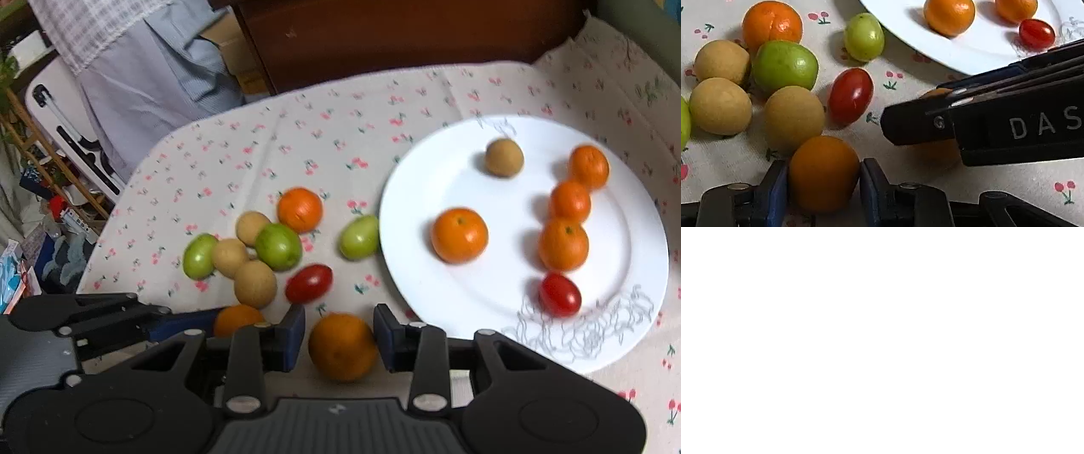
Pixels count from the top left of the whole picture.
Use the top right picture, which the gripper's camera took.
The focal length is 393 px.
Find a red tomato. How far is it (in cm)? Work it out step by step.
Position in the image: (851, 95)
Endpoints: (833, 125), (864, 69)
Span in pixels = √((864 - 833)² + (125 - 69)²) = 64 px
True span ≈ 3.2 cm
Depth = focal length × true span / span in pixels = 393 × 3.2 / 64 = 19.7 cm
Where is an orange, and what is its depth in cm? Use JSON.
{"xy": [823, 179], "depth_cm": 14.0}
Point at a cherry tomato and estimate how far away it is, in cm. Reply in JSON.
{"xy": [1036, 34], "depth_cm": 23.8}
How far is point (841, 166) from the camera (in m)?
0.142
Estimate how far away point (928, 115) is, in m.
0.153
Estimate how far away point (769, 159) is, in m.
0.178
